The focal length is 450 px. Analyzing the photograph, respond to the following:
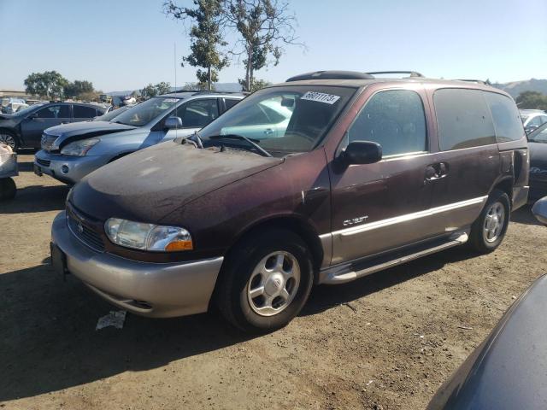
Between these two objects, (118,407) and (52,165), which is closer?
(118,407)

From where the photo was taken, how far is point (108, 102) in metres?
35.9

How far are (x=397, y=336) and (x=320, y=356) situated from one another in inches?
26.0

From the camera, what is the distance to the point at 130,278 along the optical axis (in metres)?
2.61

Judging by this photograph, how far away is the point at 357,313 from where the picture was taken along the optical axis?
3508 millimetres

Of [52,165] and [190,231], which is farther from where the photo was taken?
[52,165]

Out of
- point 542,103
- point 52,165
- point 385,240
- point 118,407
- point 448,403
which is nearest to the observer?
point 448,403

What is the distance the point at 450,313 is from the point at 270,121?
2.24 m

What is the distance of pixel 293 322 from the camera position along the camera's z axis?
3.35m

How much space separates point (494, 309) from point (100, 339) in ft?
9.98

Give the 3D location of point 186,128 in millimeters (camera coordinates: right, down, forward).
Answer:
(-1335, -1177, 6930)

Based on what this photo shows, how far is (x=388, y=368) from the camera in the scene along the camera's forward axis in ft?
9.27

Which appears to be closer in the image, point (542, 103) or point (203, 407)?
point (203, 407)

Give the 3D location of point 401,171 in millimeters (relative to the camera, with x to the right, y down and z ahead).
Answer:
(1044, -276, 3680)

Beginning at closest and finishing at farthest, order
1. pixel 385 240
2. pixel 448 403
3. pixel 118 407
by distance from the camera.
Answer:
1. pixel 448 403
2. pixel 118 407
3. pixel 385 240

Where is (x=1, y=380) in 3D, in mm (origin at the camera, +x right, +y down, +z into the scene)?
(-1541, 994, 2549)

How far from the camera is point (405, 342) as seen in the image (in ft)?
10.3

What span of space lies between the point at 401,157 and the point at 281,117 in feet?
3.58

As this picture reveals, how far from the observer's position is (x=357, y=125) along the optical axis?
3.51m

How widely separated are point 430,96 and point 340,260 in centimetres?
183

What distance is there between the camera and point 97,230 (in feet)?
9.32

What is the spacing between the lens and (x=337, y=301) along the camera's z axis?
3709 mm

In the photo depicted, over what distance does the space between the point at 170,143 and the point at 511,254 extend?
396 centimetres
